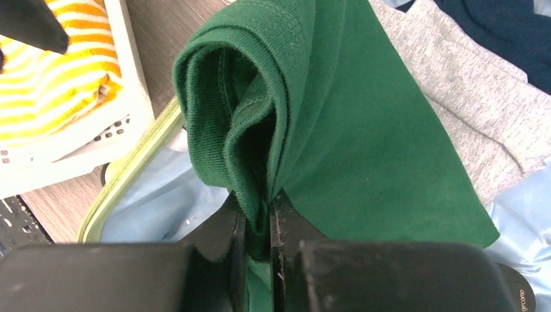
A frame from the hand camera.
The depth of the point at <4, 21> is 18.1cm.
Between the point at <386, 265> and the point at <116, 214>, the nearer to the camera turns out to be the point at <386, 265>.
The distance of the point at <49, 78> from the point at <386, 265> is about 35.3cm.
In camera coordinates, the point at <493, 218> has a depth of 30.6cm.
